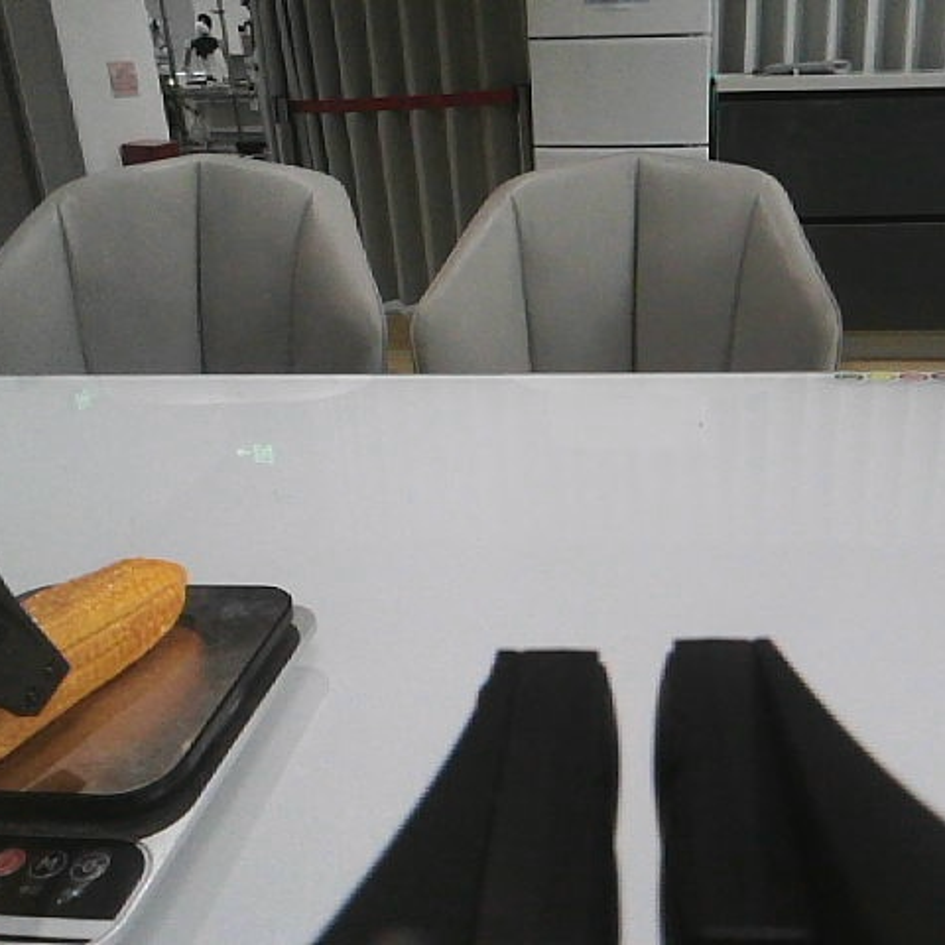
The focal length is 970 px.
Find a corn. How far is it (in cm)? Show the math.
Pixel: (103, 619)
Endpoints: (35, 595), (101, 686)
Apparent span = √((101 - 35)² + (686 - 595)²) = 112 px
Actual span ≈ 4.4 cm
Depth = focal length × actual span / apparent span = 970 × 4.4 / 112 = 38.1 cm
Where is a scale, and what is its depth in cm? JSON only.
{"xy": [95, 802], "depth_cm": 33.6}
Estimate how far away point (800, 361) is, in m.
1.029
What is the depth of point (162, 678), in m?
0.397
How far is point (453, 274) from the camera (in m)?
1.101
